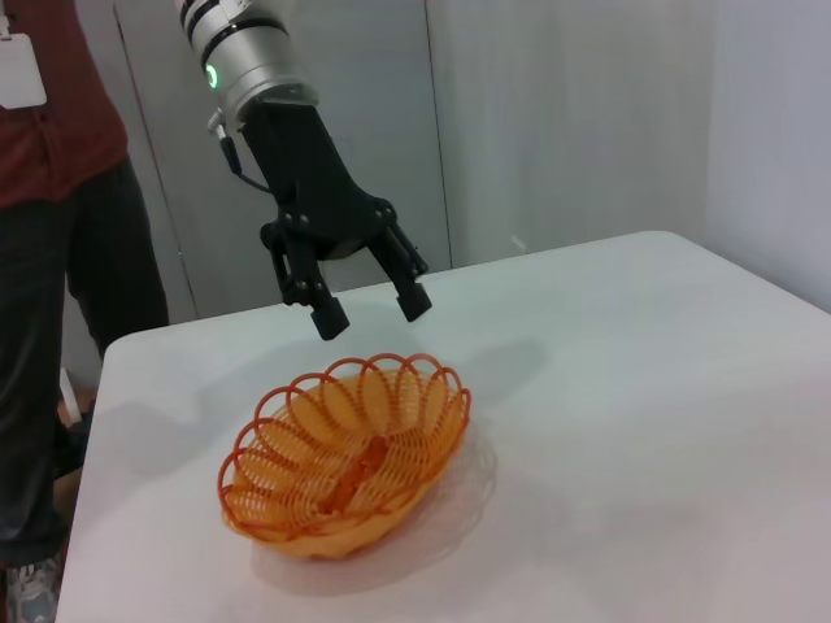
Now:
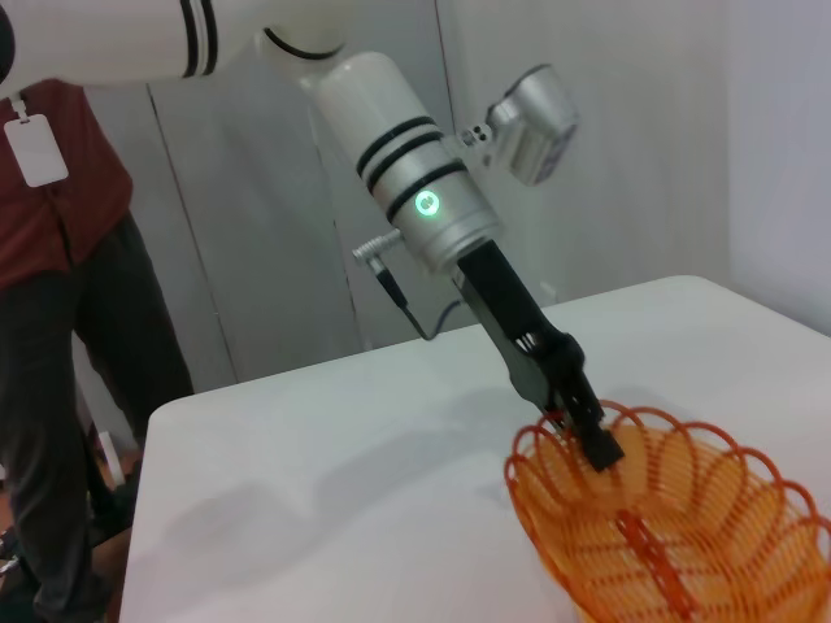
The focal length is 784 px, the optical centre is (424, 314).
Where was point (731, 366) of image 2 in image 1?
[696, 320]
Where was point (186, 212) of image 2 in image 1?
[150, 146]
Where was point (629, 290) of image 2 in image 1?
[599, 241]
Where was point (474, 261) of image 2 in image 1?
moved
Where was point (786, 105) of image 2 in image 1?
[768, 58]
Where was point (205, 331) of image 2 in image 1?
[168, 270]
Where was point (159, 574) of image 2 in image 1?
[108, 504]
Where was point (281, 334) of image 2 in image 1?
[246, 276]
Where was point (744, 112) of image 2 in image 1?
[726, 63]
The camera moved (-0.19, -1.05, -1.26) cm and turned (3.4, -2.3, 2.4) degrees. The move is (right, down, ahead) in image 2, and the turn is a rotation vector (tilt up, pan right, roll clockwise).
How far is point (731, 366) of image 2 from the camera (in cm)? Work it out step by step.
Same point in image 1: (696, 320)
Lens distortion: small
Without the rotation = (696, 320) rotated by (-3.4, 2.3, -2.4) degrees = (733, 355)
Shift in y = 355 − 366 = -11 px
Pixels from centre = 355 − 314 = 41 px
Depth = (focal length × move down − pixels from centre × move ahead) / shift = (784 × (-1.05) − 41 × (-1.26)) / (-11) = (-823.2 − (-51.66)) / (-11) = -771.54 / (-11) = 70.1 cm
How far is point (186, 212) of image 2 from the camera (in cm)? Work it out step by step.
Same point in image 1: (150, 146)
Lens distortion: small
Without the rotation = (150, 146) rotated by (-3.4, 2.3, -2.4) degrees = (182, 207)
Shift in y = 207 − 212 = -5 px, too small to triangulate
Estimated depth ≈ 200.0 cm
